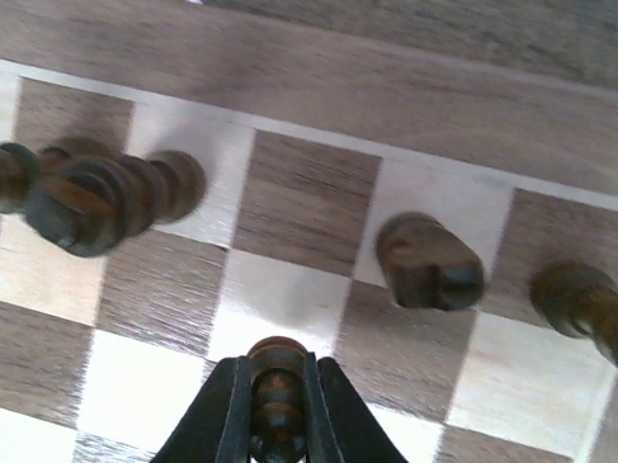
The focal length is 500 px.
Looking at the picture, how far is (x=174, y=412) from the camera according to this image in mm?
129

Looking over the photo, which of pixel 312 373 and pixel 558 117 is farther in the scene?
pixel 558 117

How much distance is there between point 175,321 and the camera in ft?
0.41

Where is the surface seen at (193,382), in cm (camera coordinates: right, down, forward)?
(-3.0, 3.9, 12.7)

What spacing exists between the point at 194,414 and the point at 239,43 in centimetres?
8.3

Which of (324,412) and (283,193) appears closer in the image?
(324,412)

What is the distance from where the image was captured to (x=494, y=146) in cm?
11.5

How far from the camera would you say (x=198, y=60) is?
0.376ft

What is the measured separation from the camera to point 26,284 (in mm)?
126

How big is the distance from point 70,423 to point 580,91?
15.1cm

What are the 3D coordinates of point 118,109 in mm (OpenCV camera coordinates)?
(-47, -30, 117)

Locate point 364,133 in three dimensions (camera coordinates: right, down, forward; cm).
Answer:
(1.3, -2.3, 11.6)

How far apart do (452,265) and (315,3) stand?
0.292 feet

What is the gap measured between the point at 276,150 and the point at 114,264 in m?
0.05

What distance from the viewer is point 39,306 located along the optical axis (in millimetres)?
126

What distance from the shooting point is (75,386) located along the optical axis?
0.424ft

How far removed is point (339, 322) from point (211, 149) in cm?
5.3

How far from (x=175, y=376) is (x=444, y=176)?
8.3 centimetres

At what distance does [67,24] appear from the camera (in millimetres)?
114

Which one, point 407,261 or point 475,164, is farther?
point 475,164

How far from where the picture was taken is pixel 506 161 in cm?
11.5
